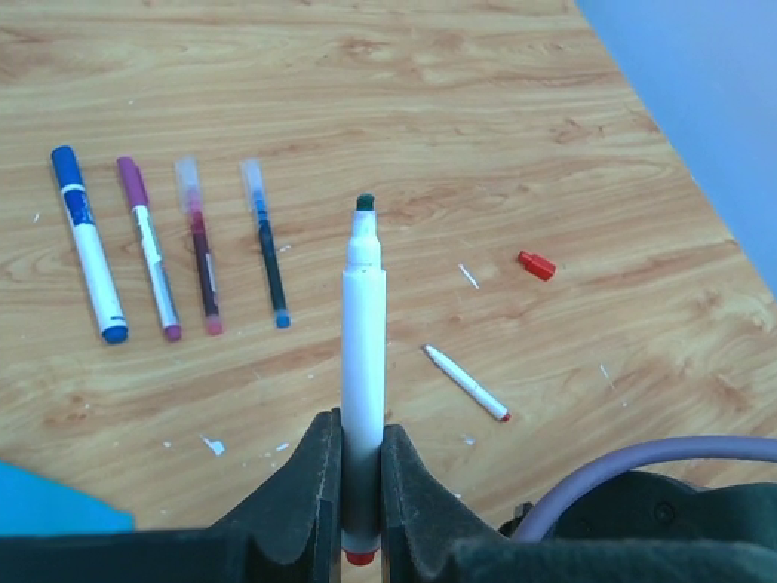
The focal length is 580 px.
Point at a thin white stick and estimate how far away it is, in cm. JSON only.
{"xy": [466, 383], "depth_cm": 43.2}
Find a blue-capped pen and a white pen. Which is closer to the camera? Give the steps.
Blue-capped pen: at (88, 246), depth ≈ 36.3 cm
White pen: at (361, 341), depth ≈ 12.1 cm
Compare the depths: 12.1 < 36.3
Closer: white pen
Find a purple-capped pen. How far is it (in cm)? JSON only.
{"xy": [150, 251], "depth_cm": 38.2}
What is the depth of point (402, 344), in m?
0.434
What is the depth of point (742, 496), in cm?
15.3
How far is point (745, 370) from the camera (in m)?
0.564
